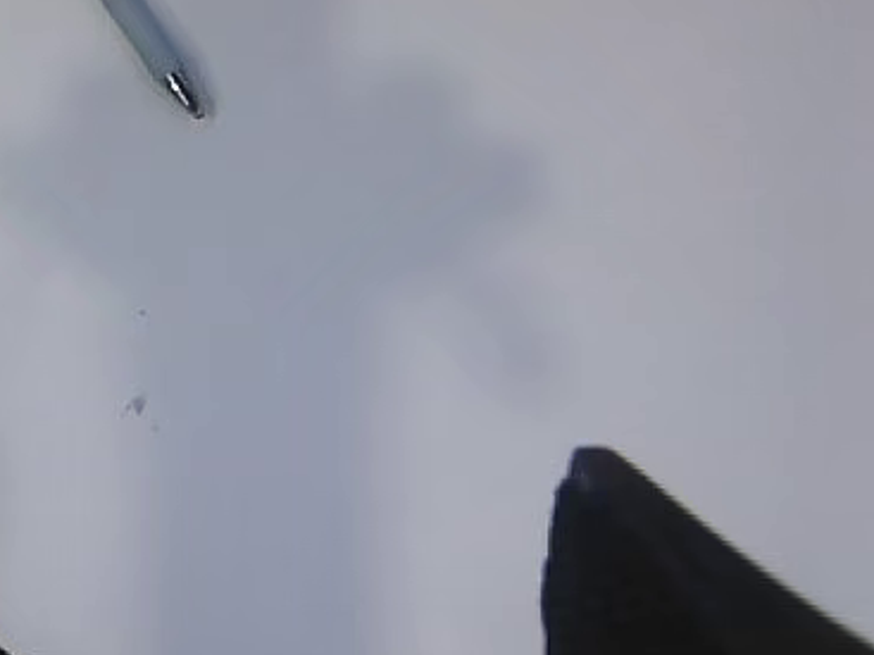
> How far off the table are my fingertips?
~0.248 m
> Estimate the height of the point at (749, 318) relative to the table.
~0.000 m
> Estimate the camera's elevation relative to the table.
~0.370 m
